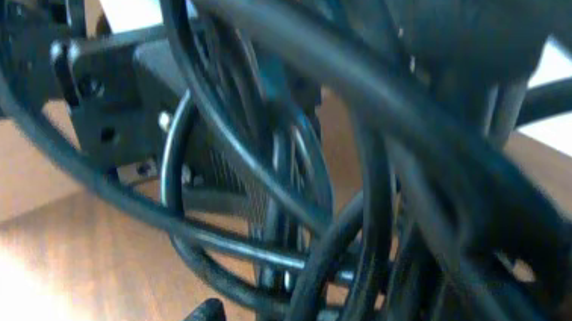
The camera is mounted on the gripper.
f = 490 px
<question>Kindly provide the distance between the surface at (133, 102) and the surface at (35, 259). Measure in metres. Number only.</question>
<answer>0.658</answer>
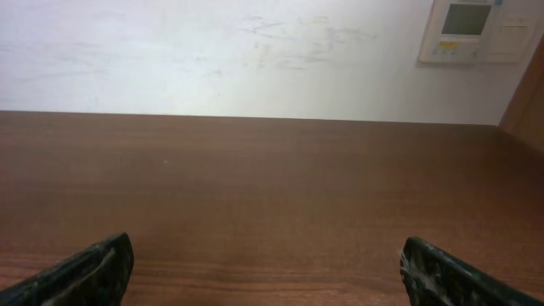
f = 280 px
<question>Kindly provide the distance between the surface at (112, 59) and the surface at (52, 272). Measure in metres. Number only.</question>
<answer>0.601</answer>
